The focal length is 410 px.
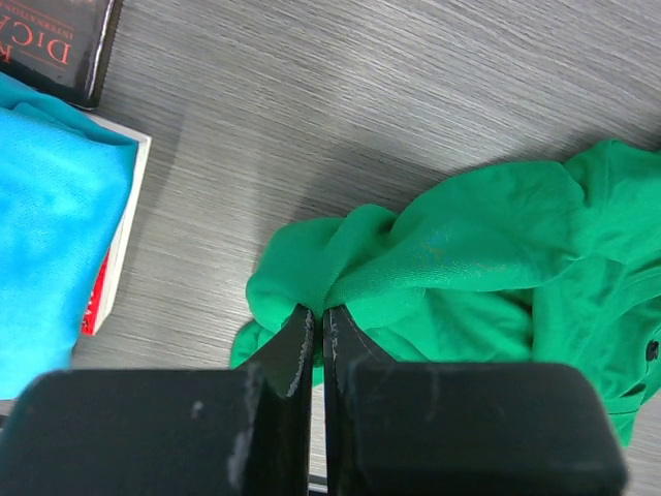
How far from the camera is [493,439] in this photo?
0.100 feet

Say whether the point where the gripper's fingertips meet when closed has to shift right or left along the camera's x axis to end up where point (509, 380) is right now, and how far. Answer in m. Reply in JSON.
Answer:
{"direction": "right", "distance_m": 0.018}

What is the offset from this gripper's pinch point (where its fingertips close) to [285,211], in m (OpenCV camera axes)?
(-0.030, -0.046, 0.145)

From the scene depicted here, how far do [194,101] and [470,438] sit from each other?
0.27 m

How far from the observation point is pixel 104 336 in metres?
0.33

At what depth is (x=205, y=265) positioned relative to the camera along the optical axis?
30.7 cm

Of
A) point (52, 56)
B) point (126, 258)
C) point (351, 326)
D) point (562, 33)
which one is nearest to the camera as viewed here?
point (351, 326)

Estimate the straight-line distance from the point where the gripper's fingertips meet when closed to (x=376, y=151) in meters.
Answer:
0.16

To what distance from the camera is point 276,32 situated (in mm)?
247

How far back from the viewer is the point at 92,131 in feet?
0.72

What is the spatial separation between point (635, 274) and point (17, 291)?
0.44 metres

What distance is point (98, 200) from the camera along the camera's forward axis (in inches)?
8.99

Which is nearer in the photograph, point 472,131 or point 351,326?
point 351,326

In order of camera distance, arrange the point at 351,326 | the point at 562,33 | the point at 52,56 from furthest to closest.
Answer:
1. the point at 562,33
2. the point at 52,56
3. the point at 351,326

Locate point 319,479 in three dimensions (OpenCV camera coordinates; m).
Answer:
(-0.003, 0.054, 0.094)

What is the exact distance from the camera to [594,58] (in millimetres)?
266

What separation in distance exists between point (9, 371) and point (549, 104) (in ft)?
1.34

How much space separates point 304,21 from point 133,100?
0.389ft

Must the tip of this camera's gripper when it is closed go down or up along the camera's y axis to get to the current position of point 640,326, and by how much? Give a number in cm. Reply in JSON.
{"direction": "down", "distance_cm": 4.6}

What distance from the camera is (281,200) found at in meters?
0.29

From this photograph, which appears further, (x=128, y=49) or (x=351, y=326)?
(x=128, y=49)

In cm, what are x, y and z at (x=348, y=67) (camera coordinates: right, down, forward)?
(1.1, -11.7, 25.8)

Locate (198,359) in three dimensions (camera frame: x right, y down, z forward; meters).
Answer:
(-0.112, 0.092, 0.343)

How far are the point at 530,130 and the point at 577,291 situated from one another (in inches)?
5.37

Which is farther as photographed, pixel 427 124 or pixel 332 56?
pixel 427 124

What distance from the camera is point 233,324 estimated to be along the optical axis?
331mm

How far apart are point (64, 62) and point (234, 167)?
4.44 inches
